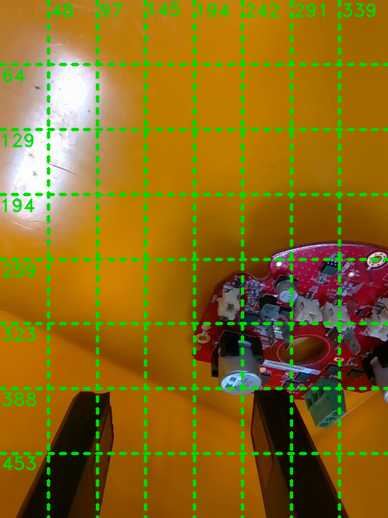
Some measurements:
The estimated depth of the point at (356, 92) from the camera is 95 mm.
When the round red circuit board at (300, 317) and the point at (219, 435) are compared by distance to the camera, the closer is the round red circuit board at (300, 317).
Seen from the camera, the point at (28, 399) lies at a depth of 114 mm.
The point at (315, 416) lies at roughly 139 mm from the camera.
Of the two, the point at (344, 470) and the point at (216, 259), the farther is the point at (344, 470).
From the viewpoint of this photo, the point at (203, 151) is 103 mm away.
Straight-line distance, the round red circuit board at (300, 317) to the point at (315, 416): 60 mm.
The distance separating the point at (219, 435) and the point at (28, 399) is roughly 90 mm.
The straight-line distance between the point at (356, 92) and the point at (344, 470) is 165 mm.
